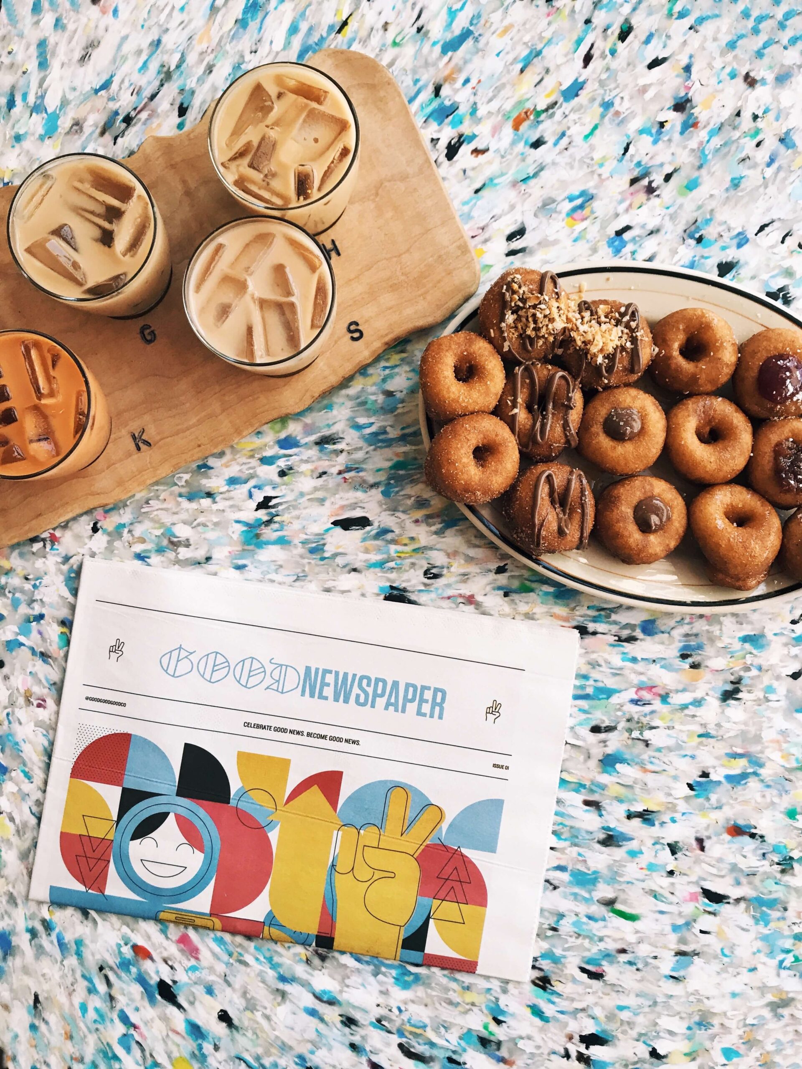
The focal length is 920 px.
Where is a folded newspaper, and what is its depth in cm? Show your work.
Location: (308, 766)
Edges: (60, 727), (552, 808)
Size in the image = √((552 − 60)² + (808 − 727)²) = 499 px
Physical size ≈ 29.6 cm
Distance = focal length × physical size / size in the image = 920 × 29.6 / 499 = 54.6 cm
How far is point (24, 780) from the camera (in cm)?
55.3
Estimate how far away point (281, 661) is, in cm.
54.8
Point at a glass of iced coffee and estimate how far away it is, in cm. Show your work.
Location: (288, 144)
Edges: (249, 72), (328, 226)
Size in the image = √((328 − 249)² + (226 − 72)²) = 173 px
Physical size ≈ 9.2 cm
Distance = focal length × physical size / size in the image = 920 × 9.2 / 173 = 48.9 cm
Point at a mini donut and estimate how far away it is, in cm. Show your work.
Location: (736, 535)
Edges: (718, 487), (755, 586)
Size in the image = √((755 − 718)² + (586 − 487)²) = 106 px
Physical size ≈ 5.8 cm
Distance = focal length × physical size / size in the image = 920 × 5.8 / 106 = 50.3 cm
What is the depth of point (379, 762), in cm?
54.5
